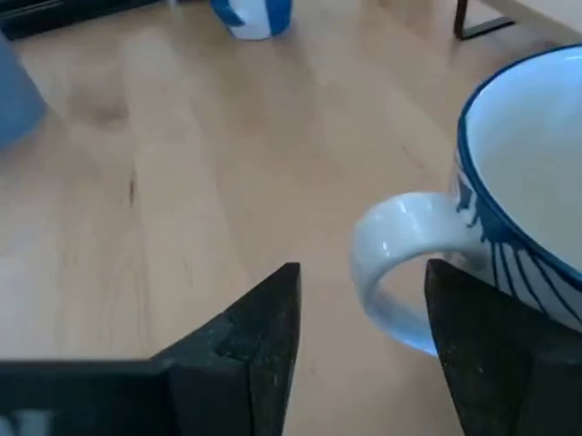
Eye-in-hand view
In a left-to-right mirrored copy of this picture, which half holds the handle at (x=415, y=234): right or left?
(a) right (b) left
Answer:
(b) left
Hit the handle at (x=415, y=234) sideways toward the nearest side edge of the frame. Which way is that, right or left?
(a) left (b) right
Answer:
(b) right
